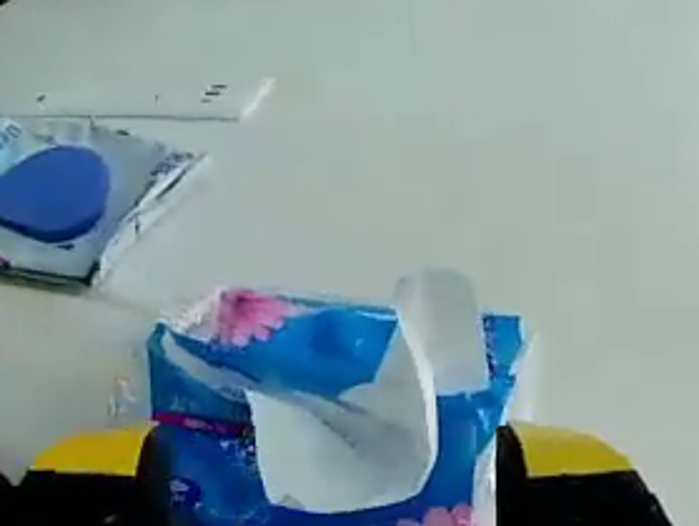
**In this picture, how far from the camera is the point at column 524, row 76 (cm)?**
That's 36.0 cm.

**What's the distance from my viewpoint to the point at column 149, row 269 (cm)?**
Close to 27.2 cm.

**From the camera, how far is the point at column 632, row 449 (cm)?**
It's 17.9 cm away.

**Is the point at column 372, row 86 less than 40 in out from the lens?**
Yes.

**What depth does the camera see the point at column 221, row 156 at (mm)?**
About 334 mm.

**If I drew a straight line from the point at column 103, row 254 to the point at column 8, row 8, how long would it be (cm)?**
About 86.3 cm, straight-line.

